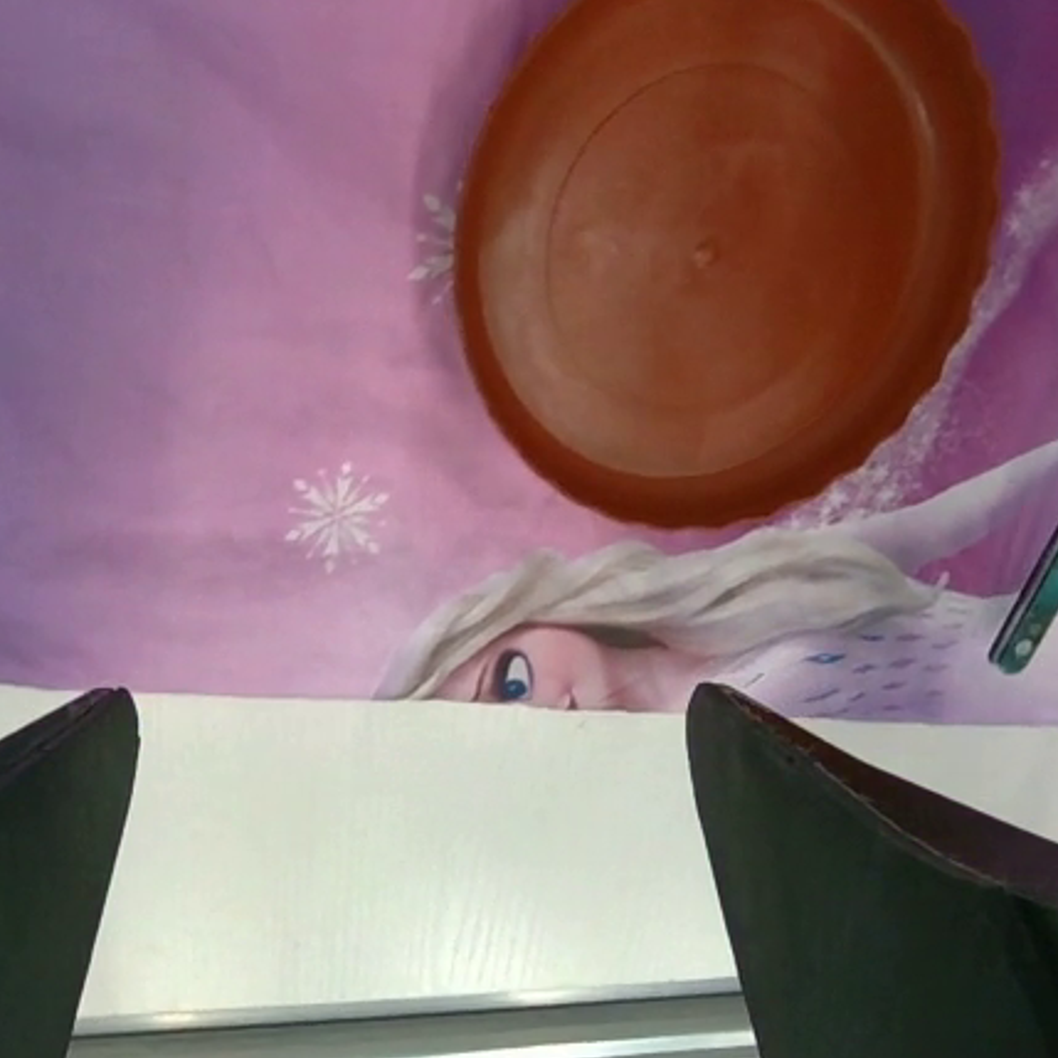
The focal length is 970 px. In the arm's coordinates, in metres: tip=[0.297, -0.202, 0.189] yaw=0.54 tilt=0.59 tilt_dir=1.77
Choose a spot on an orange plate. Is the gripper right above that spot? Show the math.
Orange plate: pixel (726, 220)
Where the gripper would land: (298, 485)
Error right in the picture ≈ 0.136 m
Error up in the picture ≈ 0.078 m
Picture right, in the arm's axes = (cos(yaw), sin(yaw)) = (cos(0.54), sin(0.54)) = (0.858, 0.514)
Picture up, in the arm's axes = (-sin(yaw), cos(yaw)) = (-0.514, 0.858)
Move = error right × picture right + error up × picture up = 0.136 × (0.858, 0.514) + 0.078 × (-0.514, 0.858) = (0.077, 0.137) m
New position = tip + move = (0.297, -0.202) + (0.077, 0.137) = (0.374, -0.065) m
Distance to move = √(0.077² + 0.137²) = 0.157 m
Lined up (within 0.02 m)? 0.157 ≥ 0.02, so no
